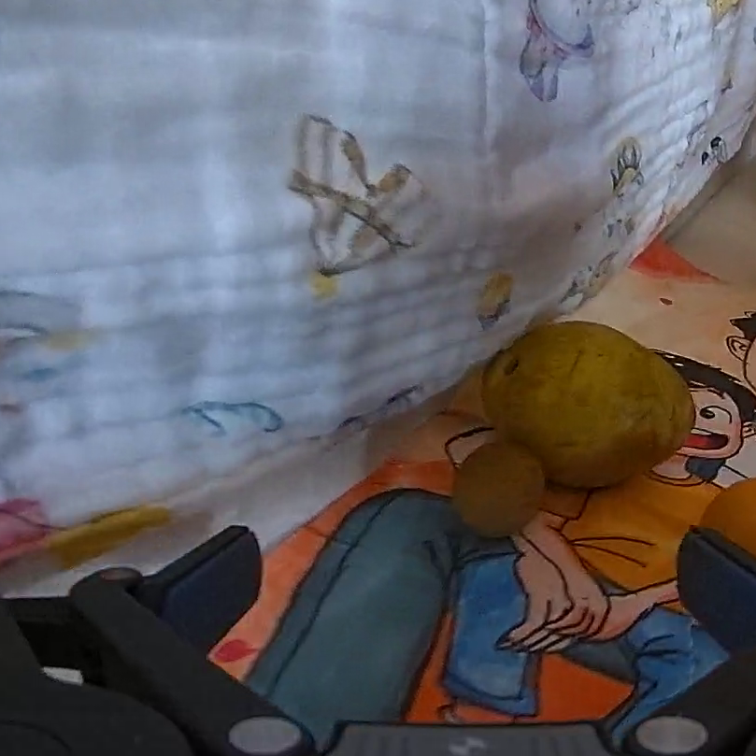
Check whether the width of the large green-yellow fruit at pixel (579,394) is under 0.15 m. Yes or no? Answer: yes
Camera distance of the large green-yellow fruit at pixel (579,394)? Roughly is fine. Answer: approximately 0.20 m
